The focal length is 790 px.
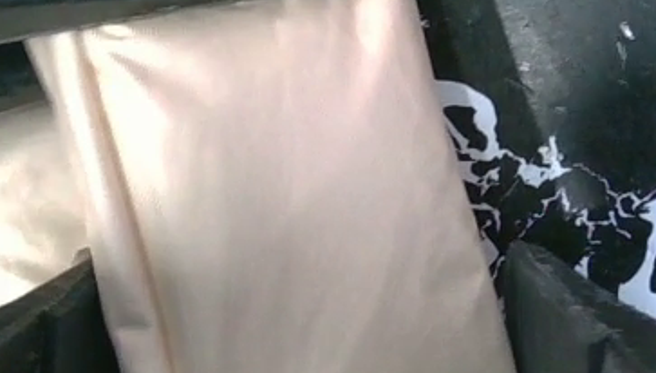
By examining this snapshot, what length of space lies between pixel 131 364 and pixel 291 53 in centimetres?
5.1

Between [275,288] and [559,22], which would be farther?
[559,22]

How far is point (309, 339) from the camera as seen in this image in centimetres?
12.0

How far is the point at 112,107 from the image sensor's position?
0.112 m

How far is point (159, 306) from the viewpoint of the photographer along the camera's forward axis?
0.114 meters

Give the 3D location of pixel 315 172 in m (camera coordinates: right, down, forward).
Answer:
(-0.002, -0.002, 0.121)

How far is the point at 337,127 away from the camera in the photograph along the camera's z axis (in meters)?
0.122

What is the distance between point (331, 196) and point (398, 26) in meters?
0.031

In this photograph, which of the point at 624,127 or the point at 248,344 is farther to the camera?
the point at 624,127

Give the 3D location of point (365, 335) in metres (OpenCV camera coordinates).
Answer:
(0.006, 0.023, 0.122)

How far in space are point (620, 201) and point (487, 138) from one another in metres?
0.028

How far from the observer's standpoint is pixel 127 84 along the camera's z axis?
0.364 feet

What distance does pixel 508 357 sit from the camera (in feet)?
0.431

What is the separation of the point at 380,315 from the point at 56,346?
0.047 metres

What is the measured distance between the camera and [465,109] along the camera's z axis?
0.501 ft

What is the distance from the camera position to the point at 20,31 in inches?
4.03

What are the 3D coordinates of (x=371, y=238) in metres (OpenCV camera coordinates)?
(0.007, 0.008, 0.123)

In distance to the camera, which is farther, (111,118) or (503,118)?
(503,118)

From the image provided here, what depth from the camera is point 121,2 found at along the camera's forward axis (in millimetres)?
103

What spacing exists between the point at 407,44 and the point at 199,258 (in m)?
0.048
